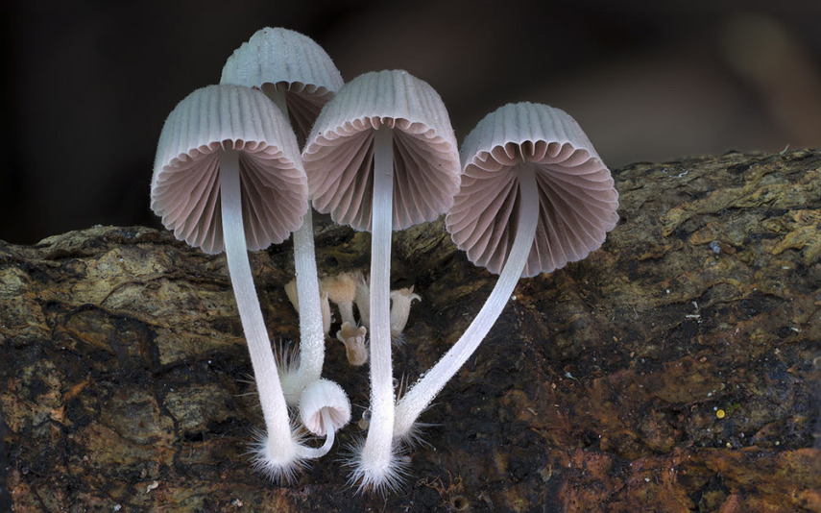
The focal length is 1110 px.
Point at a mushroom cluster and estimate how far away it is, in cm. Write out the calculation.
Location: (377, 193)
Edge pixels: (151, 205), (604, 235)
Size in pixels = √((604 - 151)² + (235 - 205)²) = 454 px
True size ≈ 3.4 cm
Depth = focal length × true size / size in pixels = 1110 × 3.4 / 454 = 8.3 cm
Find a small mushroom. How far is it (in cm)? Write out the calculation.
Location: (383, 195)
Edge pixels: (377, 489), (383, 71)
Size in pixels = √((383 - 377)² + (489 - 71)²) = 418 px
True size ≈ 3.1 cm
Depth = focal length × true size / size in pixels = 1110 × 3.1 / 418 = 8.2 cm
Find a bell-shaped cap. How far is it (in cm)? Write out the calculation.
Location: (555, 180)
Edge pixels: (501, 107), (561, 266)
Size in pixels = √((561 - 501)² + (266 - 107)²) = 170 px
True size ≈ 1.3 cm
Depth = focal length × true size / size in pixels = 1110 × 1.3 / 170 = 8.5 cm
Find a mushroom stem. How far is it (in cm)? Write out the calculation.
Location: (381, 322)
Edge pixels: (378, 486), (384, 126)
Size in pixels = √((384 - 378)² + (486 - 126)²) = 360 px
True size ≈ 2.6 cm
Depth = focal length × true size / size in pixels = 1110 × 2.6 / 360 = 8.0 cm
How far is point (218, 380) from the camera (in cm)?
8.4
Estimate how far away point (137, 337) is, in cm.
8.4
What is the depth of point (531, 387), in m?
0.083
